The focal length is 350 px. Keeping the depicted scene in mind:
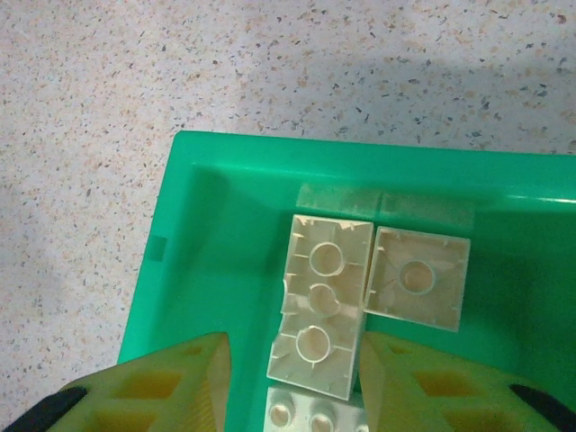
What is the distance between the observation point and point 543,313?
0.110 meters

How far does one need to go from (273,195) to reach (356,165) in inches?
1.62

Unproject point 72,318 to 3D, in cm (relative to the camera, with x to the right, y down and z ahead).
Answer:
(-13.0, 5.9, 21.0)

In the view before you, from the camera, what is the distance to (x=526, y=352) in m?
0.116

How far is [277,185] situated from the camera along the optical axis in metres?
0.103

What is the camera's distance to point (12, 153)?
0.264m

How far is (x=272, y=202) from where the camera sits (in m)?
0.131

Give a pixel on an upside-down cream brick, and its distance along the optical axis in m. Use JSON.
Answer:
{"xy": [324, 301], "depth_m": 0.133}

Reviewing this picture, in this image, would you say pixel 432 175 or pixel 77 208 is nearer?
pixel 432 175

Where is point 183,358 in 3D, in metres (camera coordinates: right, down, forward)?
(-0.023, 0.030, 0.075)

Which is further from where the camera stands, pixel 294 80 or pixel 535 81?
pixel 294 80

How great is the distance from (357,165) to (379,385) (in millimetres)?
49

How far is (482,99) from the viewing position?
15.1 centimetres

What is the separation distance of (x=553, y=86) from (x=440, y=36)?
5.3 centimetres

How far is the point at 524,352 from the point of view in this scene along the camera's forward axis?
11.9cm

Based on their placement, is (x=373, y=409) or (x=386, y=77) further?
(x=386, y=77)

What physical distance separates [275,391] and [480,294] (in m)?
0.086

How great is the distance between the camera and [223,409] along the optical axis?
3.35 inches
